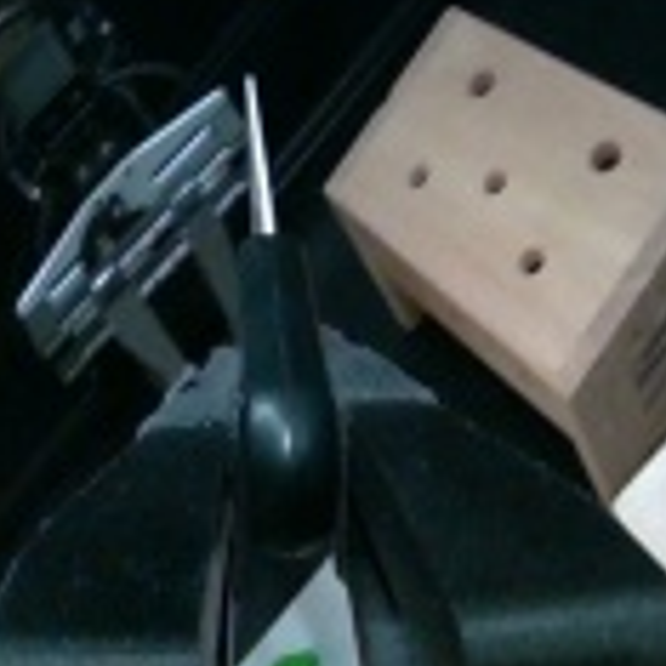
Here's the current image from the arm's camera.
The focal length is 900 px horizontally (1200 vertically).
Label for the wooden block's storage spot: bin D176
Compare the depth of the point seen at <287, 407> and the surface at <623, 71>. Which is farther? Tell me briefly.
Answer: Looks like the surface at <623, 71>.
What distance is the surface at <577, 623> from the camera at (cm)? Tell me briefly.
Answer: About 7.8cm from the camera.
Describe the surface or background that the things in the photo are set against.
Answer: A dark, nearly black surface
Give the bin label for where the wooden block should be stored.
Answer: Bin D176
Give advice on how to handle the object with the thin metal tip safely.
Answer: Hold it by its dark handle and keep the narrow metal tip pointed away from people.
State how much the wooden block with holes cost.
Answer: The photo doesn't show what the wooden block cost, so I can't tell.
